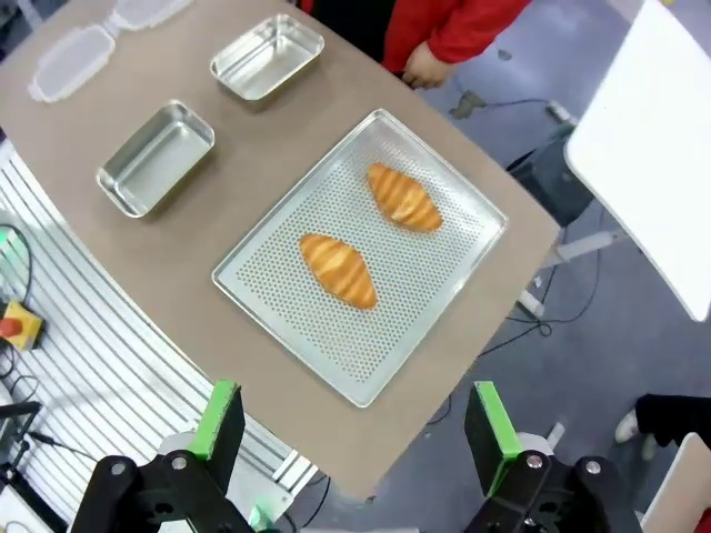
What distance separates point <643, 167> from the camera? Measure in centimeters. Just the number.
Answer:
77.9
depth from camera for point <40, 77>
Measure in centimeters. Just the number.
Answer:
58.3
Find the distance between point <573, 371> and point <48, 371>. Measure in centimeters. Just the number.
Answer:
190.9
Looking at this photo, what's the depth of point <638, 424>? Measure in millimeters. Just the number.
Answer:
1550
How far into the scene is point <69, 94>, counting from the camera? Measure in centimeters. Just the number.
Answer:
58.9
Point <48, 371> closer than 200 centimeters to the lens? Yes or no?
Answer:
Yes
